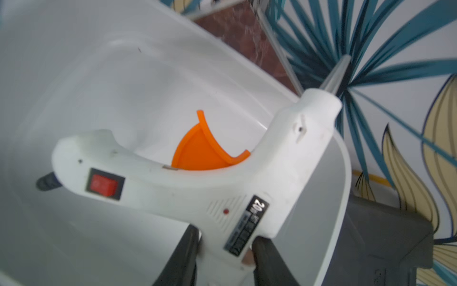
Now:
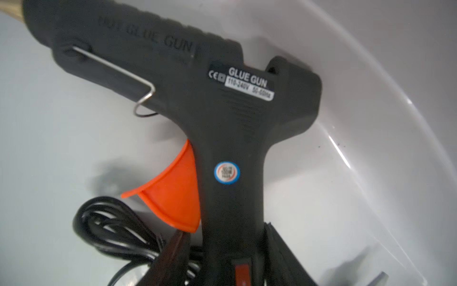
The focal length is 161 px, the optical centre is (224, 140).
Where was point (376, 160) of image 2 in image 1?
[228, 92]
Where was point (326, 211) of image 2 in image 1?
[221, 121]
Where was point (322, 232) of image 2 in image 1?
[222, 131]
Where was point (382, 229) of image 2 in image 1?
[249, 123]
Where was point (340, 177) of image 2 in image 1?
[222, 105]
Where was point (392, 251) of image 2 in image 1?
[258, 133]
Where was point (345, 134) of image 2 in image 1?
[214, 86]
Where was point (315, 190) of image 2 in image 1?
[213, 113]
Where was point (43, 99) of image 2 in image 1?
[100, 99]
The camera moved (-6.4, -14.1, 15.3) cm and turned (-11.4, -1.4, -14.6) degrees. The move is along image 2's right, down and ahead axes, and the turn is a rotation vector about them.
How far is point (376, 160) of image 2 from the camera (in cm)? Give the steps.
Match in image 1: (228, 92)
Lens distortion: small
Corrected for the turn = (228, 92) rotated by (11.4, 1.4, 14.6) degrees = (250, 58)
Disparity in x = 250 - 376 = -126 px
Pixels from centre = 250 - 224 = 26 px
Depth = (focal length × move right - pixels from centre × move ahead) / disparity = (161 × (-6.4) - 26 × 15.3) / (-126) = (-1030.4 - 397.8) / (-126) = -1428.2 / (-126) = 11.3 cm
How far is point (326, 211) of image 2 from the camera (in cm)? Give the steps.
Match in image 1: (221, 121)
Lens distortion: small
Corrected for the turn = (221, 121) rotated by (11.4, 1.4, 14.6) degrees = (234, 88)
Disparity in y = 88 - 211 = -123 px
Pixels from centre = 88 - 140 = -52 px
Depth = (focal length × move down - pixels from centre × move ahead) / disparity = (161 × (-14.1) - (-52) × 15.3) / (-123) = (-2270.1 - (-795.6)) / (-123) = -1474.5 / (-123) = 12.0 cm
